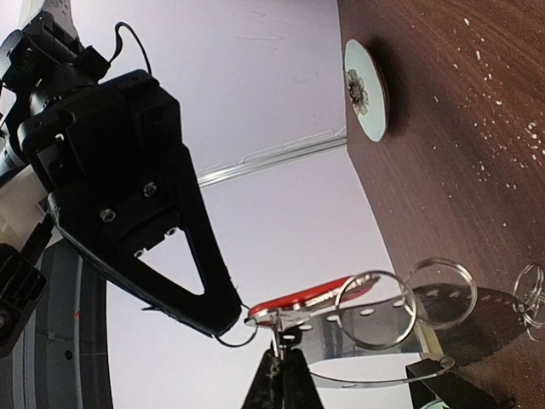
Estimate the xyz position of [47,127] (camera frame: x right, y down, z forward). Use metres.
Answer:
(-0.088, -0.033, 0.080)

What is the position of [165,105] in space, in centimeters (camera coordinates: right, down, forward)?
(-4.7, -4.4, 10.5)

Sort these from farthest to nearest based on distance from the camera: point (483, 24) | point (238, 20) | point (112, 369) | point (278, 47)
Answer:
point (112, 369), point (278, 47), point (238, 20), point (483, 24)

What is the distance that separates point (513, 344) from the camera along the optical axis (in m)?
0.220

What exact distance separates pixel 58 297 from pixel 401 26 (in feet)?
11.071

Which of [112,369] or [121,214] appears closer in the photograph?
[121,214]

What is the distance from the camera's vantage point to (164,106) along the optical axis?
10.5 centimetres

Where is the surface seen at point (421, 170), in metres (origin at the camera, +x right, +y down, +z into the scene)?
(0.214, -0.064, 0.394)

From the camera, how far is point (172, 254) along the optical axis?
2.911 feet

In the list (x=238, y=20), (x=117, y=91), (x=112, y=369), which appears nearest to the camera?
(x=117, y=91)

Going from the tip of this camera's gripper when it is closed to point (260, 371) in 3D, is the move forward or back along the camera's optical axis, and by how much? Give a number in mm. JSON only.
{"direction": "back", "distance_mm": 18}

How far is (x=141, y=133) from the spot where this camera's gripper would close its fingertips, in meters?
0.103

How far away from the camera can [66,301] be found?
239.5 centimetres

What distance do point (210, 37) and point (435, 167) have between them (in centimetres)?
54.6

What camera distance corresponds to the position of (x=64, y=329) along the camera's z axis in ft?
7.282

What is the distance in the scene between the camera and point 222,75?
65.9cm

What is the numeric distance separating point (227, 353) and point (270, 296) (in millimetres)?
202

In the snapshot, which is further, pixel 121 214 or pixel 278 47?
pixel 278 47

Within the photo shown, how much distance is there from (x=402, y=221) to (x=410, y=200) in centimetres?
8.4

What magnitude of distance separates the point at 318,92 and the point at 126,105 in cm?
75.3

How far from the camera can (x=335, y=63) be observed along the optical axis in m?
0.680

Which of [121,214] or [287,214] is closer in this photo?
[121,214]

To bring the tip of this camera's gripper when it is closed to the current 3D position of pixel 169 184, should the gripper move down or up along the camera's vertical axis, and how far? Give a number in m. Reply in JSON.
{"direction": "up", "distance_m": 0.064}

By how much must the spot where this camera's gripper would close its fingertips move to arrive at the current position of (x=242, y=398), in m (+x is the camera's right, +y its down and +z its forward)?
(-0.103, 0.439, 0.556)

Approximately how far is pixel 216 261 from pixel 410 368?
50.9 centimetres

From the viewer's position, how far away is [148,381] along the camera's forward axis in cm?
71.3

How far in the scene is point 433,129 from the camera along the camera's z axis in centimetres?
32.1
